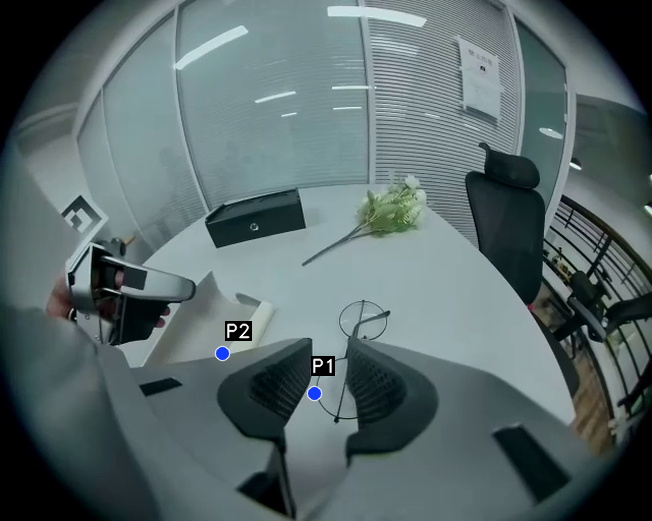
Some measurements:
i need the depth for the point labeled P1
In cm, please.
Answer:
~11.6 cm
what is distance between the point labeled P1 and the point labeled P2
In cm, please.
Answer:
~11.7 cm
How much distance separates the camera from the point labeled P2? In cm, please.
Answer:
~14.5 cm
